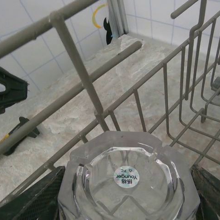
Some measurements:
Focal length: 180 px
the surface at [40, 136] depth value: 14.3 inches
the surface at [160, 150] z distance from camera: 3.7 inches
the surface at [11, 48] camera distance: 2.8 inches
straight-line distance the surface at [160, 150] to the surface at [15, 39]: 3.3 inches
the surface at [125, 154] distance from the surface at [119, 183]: 0.6 inches
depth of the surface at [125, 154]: 3.8 inches
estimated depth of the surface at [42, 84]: 20.5 inches
